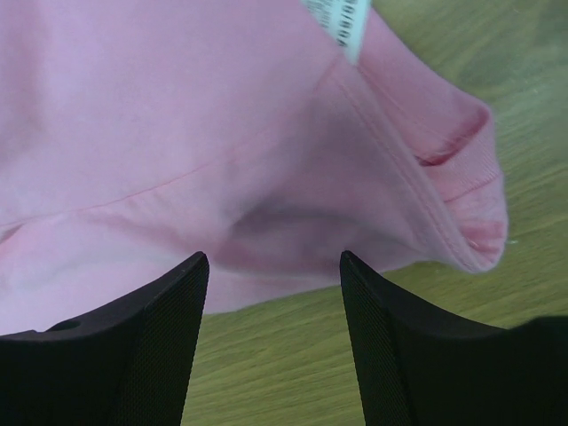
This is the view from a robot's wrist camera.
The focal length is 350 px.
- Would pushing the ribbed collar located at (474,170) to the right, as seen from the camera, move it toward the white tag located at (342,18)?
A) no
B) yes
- A
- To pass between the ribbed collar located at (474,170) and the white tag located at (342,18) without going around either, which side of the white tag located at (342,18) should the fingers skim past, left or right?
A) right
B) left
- A
